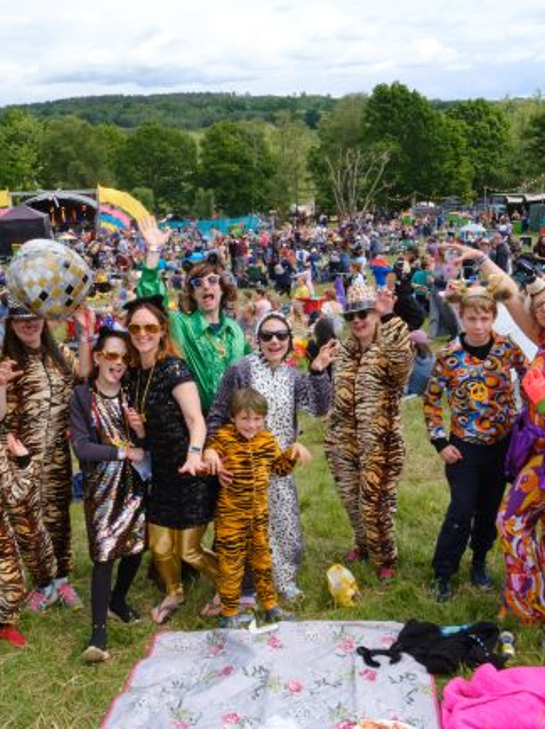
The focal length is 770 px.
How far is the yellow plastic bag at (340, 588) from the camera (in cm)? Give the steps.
Edge pixels: (337, 563), (348, 607)
Real size ≈ 29.2 cm
Size in pixels = √((348 − 337)² + (607 − 563)²) = 45 px
Distance = focal length × real size / size in pixels = 770 × 29.2 / 45 = 499.6 cm
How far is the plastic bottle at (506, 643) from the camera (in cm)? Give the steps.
Edge pixels: (506, 630), (510, 660)
Real size ≈ 16.7 cm
Size in pixels = √((510 − 506)² + (660 − 630)²) = 30 px
Distance = focal length × real size / size in pixels = 770 × 16.7 / 30 = 428.6 cm
